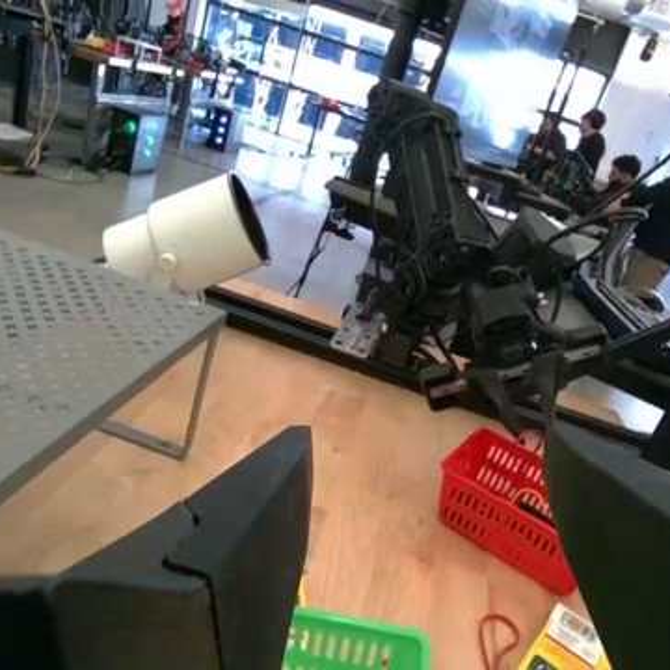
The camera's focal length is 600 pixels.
finger alignment to the green basket at x=335, y=643 (m; count right and up as positive): -0.03, -0.19
gripper tip distance to the red basket at x=529, y=542 (m): 0.43
the green basket at x=335, y=643 forward offset from the jaw tips along the approach axis (m): 0.14
